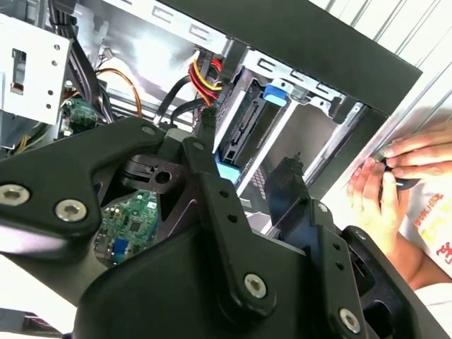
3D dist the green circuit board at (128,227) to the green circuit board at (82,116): 197 mm
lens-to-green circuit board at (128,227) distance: 453 mm
